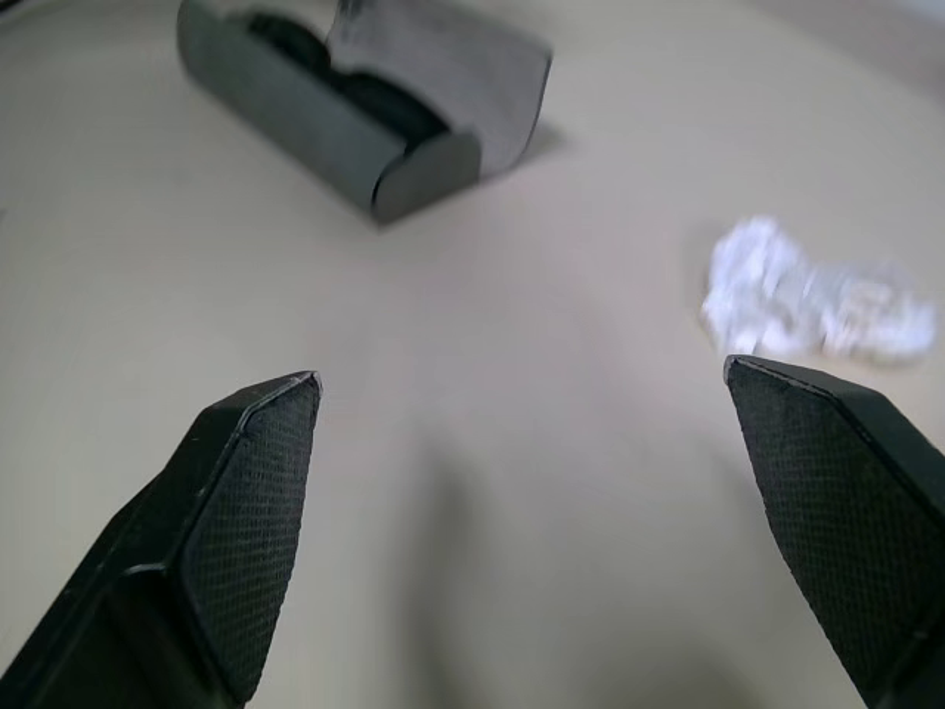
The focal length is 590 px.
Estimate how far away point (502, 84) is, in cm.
25.7
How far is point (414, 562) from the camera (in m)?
0.141
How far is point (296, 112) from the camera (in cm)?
23.8
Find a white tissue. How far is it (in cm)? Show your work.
Position in the image: (775, 303)
Opposite edges: (709, 283), (912, 294)
Apparent span = √((912 - 709)² + (294 - 283)²) = 203 px
Real span ≈ 7.0 cm
Distance from the camera = focal length · real span / apparent span = 590 · 7.0 / 203 = 20.3 cm
